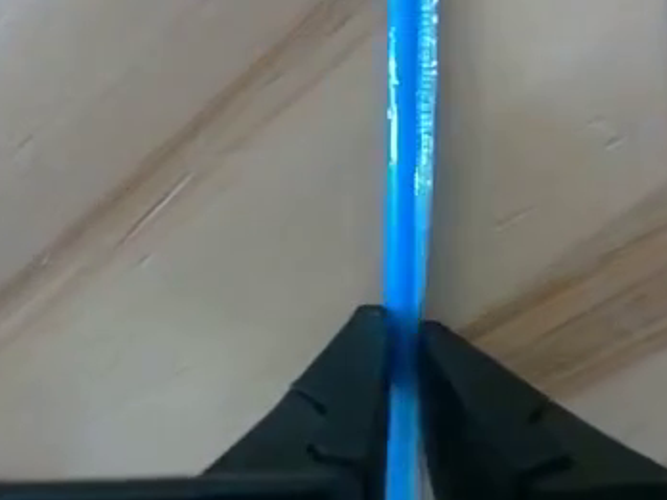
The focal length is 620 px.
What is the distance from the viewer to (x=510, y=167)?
8.4cm

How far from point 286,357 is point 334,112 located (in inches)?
1.56

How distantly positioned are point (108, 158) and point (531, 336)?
2.72 inches

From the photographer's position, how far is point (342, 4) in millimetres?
81

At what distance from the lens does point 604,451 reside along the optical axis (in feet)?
0.207

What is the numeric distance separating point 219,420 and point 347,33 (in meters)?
0.066

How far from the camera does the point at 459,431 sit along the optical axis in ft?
0.254

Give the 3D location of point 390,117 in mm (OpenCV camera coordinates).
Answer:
(8, -18, 85)

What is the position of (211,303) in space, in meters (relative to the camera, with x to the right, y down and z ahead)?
(-0.019, 0.008, 0.099)

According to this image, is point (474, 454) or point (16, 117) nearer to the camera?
point (474, 454)

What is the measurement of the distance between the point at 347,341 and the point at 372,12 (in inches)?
1.84

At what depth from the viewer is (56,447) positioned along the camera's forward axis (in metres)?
0.113

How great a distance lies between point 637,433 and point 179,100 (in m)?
0.086

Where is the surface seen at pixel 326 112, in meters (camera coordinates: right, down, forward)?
(-0.001, -0.019, 0.087)

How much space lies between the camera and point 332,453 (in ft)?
0.205

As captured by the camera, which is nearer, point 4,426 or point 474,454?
point 474,454

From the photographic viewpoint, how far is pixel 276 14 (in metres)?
0.084

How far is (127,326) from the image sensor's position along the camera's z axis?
0.337 feet

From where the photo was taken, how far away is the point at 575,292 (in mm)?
89

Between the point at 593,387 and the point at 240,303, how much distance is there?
5.6 centimetres
